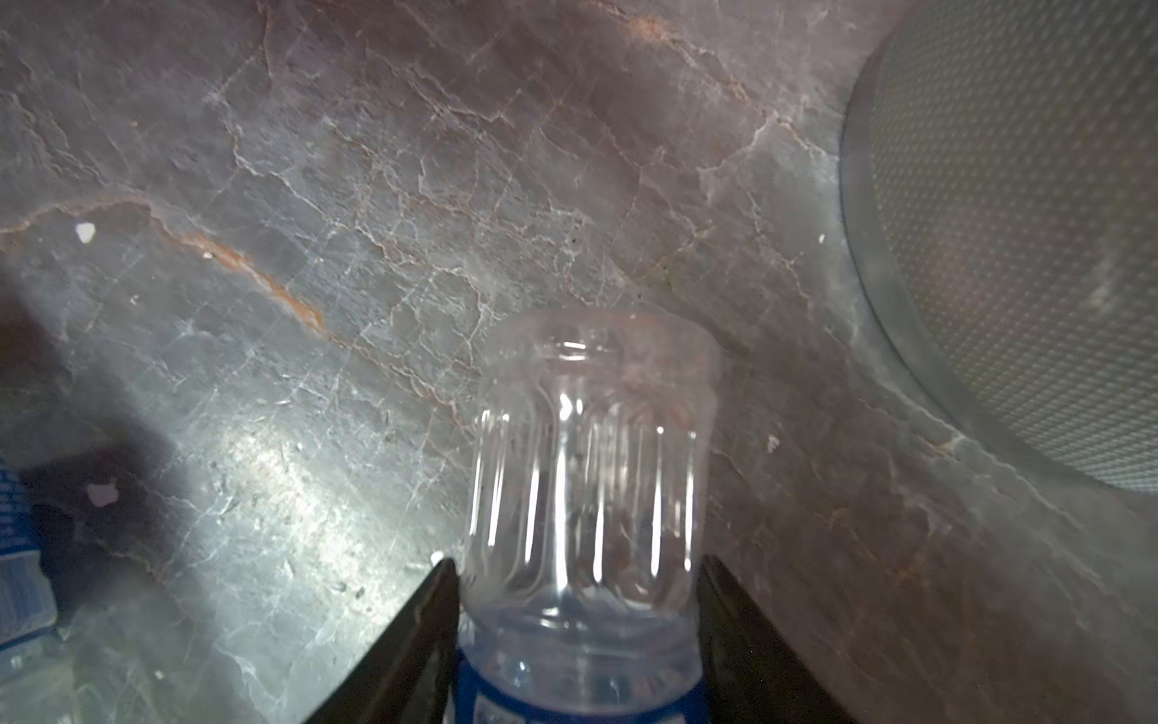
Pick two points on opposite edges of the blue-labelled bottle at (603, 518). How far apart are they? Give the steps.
True span ≈ 8.0 cm
Endpoints: (467, 514), (702, 521)
Apparent span = √((702 - 467)² + (521 - 514)²) = 235 px
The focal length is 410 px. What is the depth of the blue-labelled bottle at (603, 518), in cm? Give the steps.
Distance from the camera = focal length × true span / apparent span = 410 × 8.0 / 235 = 14.0 cm
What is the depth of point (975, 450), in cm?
15.8
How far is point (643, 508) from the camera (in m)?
0.136
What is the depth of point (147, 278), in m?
0.134
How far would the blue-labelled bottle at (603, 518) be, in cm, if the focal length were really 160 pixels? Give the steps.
Distance from the camera = focal length × true span / apparent span = 160 × 8.0 / 235 = 5.4 cm
